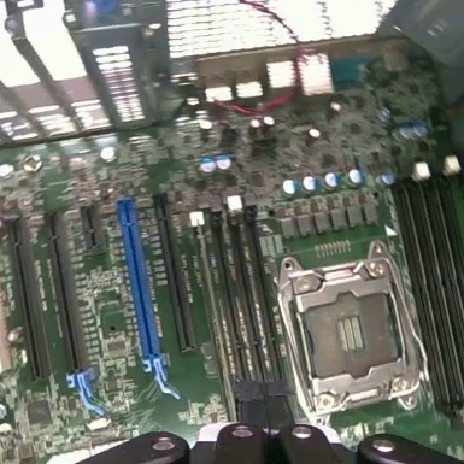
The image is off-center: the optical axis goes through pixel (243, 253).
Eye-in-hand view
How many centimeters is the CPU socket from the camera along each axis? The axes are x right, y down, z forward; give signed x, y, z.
[6.7, 6.1, 28.2]
